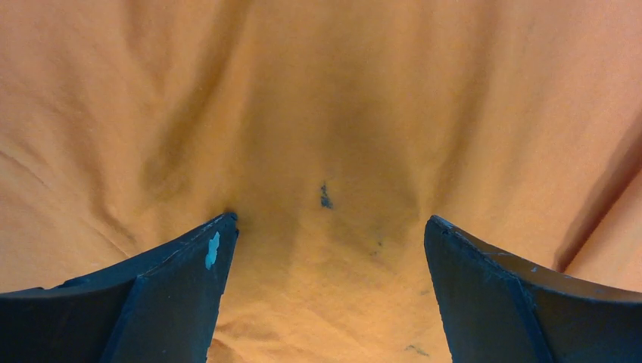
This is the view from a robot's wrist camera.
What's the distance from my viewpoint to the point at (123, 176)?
Approx. 14.4 cm
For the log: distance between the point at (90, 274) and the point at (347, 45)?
Approx. 11.8 cm
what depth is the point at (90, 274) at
Approx. 8.2 cm
